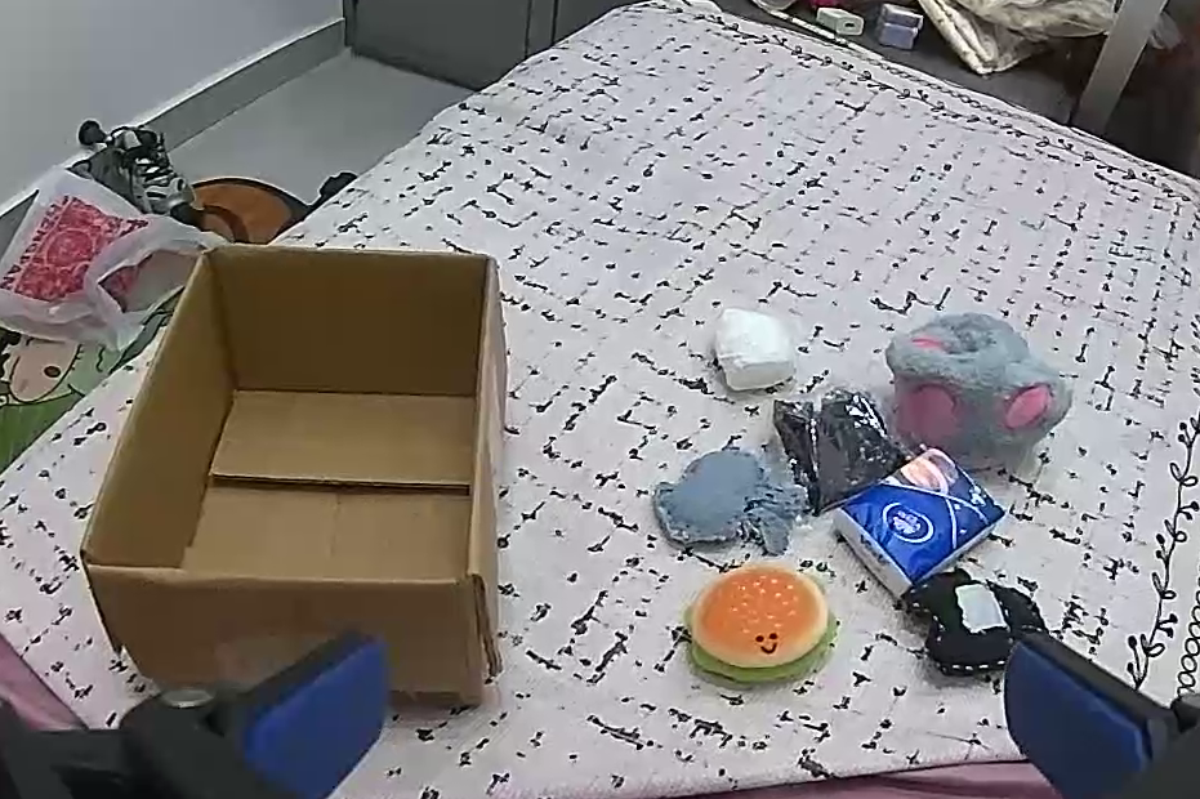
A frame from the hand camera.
### Do you know how wide the burger plush is? Give it in inches. Format: JSON
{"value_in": 2.5}

### Which sits closer to the camera, the burger plush or the patterned bedspread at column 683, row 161, in this frame? Format: JSON
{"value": "burger plush"}

### Camera-to-cardboard box range? Give it in inches. Format: JSON
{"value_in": 17.4}

